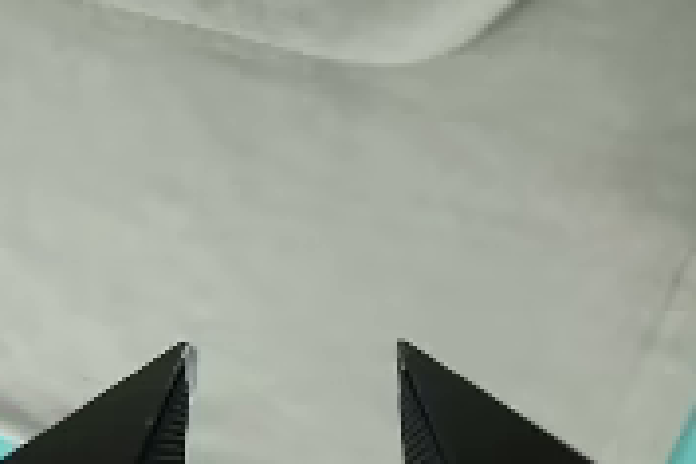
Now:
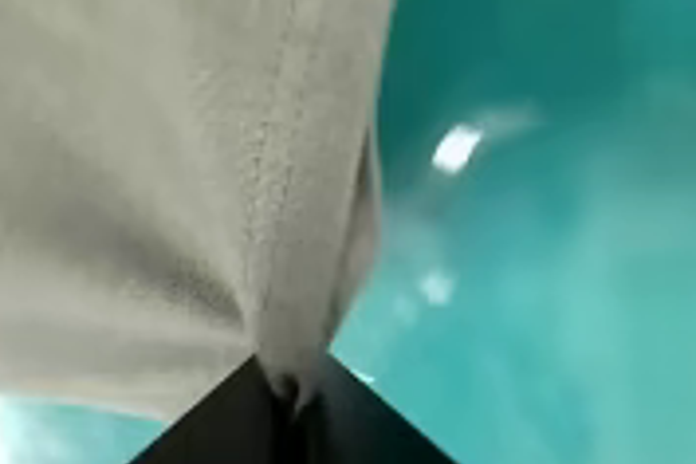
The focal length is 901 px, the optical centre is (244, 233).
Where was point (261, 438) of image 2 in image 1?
on the gripper
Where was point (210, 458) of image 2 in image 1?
on the gripper
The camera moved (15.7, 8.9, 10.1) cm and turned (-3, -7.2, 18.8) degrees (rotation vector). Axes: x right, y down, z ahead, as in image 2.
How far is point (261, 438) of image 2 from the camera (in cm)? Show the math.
Same point in image 1: it moves with the camera, so can't triangulate
Depth ≈ 12.7 cm
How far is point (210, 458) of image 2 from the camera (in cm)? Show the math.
Same point in image 1: it moves with the camera, so can't triangulate
Depth ≈ 11.7 cm
